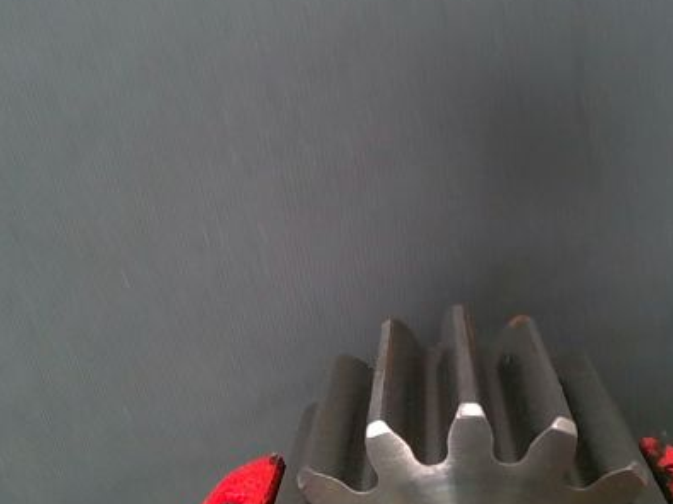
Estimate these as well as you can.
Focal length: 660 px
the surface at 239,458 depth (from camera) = 7.6 inches.
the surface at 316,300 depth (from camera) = 6.6 inches.
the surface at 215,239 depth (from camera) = 6.5 inches.
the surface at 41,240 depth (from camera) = 6.8 inches.
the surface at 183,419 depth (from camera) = 7.5 inches.
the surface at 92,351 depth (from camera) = 7.2 inches.
